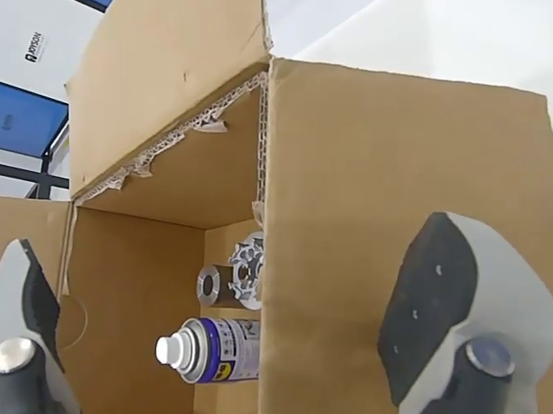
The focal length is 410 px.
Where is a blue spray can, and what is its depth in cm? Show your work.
Position in the image: (217, 352)
Endpoints: (207, 318), (207, 383)
Span in the image = 383 − 318 = 65 px
True span ≈ 4.2 cm
Distance from the camera = focal length × true span / span in the image = 410 × 4.2 / 65 = 26.5 cm
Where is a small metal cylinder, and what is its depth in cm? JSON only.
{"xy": [211, 285], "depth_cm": 39.7}
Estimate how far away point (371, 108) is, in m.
0.145
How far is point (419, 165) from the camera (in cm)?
14.3
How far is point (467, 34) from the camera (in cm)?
25.8
